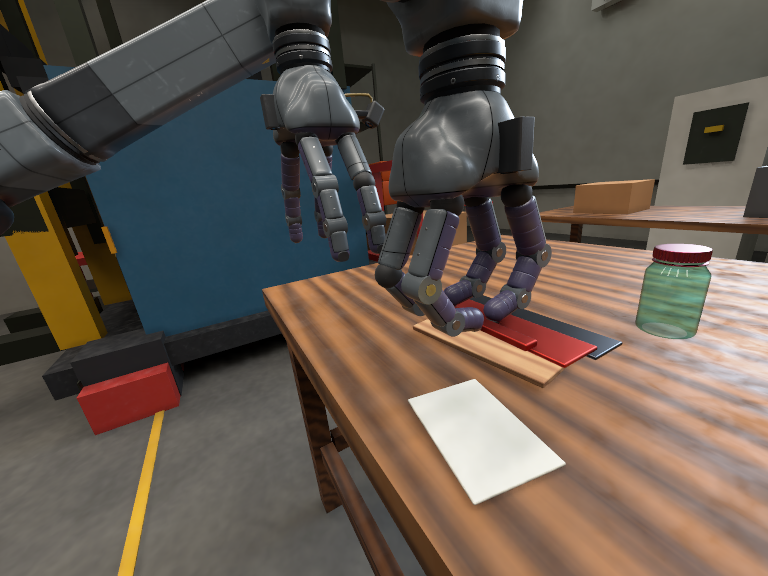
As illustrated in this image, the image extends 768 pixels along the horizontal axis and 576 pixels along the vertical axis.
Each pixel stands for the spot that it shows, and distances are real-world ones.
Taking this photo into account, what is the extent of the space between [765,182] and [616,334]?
171.7 centimetres

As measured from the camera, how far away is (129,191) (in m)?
1.493

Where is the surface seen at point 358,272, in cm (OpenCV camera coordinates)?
(-7.5, -4.6, 89.6)

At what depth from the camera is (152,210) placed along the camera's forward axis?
1555 millimetres

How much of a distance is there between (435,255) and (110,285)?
10.191 ft

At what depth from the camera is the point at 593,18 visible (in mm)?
3957

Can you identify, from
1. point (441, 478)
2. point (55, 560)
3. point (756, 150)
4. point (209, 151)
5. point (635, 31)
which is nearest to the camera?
point (441, 478)

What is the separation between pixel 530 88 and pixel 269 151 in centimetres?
495.7

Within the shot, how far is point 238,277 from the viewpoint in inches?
72.11

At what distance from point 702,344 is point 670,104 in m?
4.813

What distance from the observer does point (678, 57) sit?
11.102 ft

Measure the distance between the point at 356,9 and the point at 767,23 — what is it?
15.618 feet

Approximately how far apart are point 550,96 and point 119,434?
20.191ft

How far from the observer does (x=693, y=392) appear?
1.049 ft

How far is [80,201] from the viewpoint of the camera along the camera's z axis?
203.7 cm

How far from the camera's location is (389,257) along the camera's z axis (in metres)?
0.240

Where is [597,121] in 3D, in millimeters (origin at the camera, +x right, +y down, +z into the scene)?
(2949, -2300, 4185)

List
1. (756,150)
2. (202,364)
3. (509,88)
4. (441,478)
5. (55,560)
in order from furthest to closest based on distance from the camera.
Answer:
(509,88)
(756,150)
(202,364)
(55,560)
(441,478)

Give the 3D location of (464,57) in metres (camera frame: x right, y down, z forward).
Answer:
(0.051, -0.146, 0.192)

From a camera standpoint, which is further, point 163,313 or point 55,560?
point 163,313

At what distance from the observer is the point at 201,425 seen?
1467 millimetres

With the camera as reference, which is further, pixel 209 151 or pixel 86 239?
pixel 86 239

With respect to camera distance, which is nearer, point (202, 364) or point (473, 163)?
point (473, 163)
